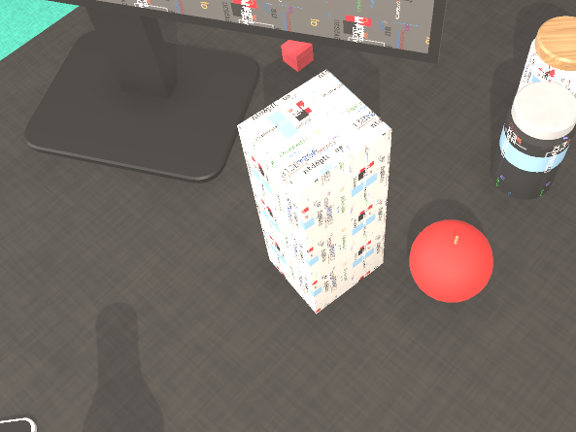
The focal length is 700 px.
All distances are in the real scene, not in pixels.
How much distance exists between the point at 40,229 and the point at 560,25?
0.533m

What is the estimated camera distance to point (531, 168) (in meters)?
0.618

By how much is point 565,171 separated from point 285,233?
1.025 feet

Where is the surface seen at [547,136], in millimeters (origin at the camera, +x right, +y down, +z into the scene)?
(218, -67, 580)

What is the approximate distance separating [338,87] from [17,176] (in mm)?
396

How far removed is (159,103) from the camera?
75.6 centimetres

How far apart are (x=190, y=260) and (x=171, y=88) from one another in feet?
0.660

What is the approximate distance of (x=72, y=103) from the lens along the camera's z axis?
0.766 m

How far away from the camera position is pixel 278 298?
64.0 cm

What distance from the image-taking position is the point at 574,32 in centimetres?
63.4

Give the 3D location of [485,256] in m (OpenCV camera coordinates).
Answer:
(0.165, 0.034, 0.580)

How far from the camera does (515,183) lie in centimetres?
64.7

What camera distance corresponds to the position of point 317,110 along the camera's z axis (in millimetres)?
485

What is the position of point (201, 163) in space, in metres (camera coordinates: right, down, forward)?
(-0.086, -0.053, 0.712)

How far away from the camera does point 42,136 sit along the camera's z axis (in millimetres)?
746

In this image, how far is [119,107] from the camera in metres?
0.758

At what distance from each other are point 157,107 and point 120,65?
0.183 feet

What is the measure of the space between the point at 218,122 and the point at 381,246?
0.232 metres
